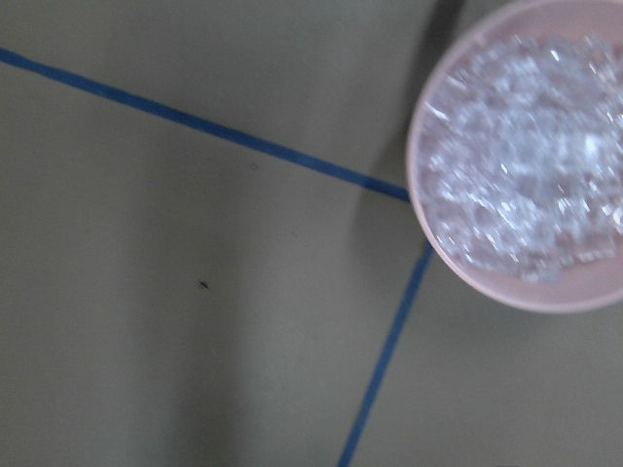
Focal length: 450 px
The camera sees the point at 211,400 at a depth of 385 millimetres.
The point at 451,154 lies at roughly 321 millimetres from the camera.
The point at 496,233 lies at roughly 325 millimetres from the camera.
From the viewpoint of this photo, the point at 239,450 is 391 millimetres away.
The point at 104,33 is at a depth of 349 millimetres.
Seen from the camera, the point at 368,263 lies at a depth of 378 millimetres.
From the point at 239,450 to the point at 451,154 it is 303 millimetres.
